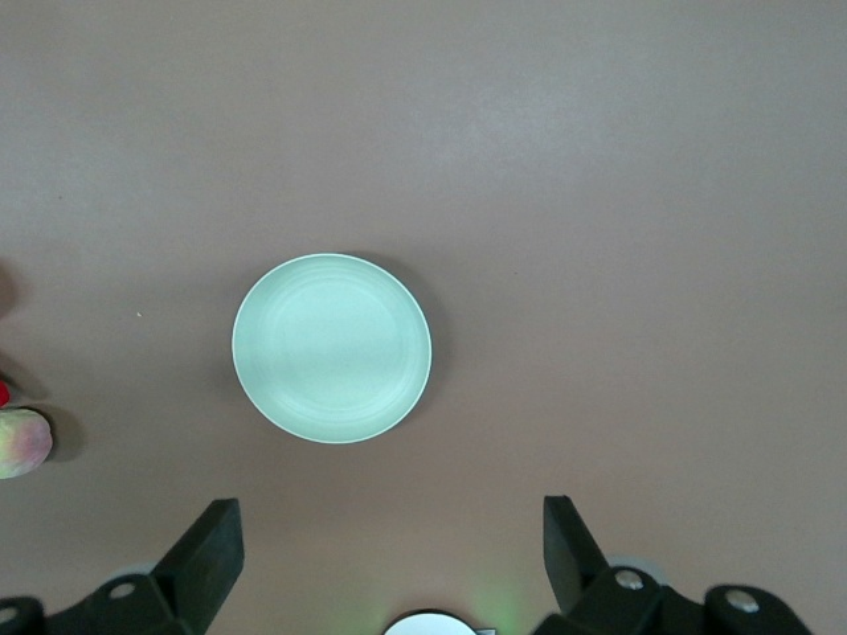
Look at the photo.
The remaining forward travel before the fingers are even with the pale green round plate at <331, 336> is 43cm.
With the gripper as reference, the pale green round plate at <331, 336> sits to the left.
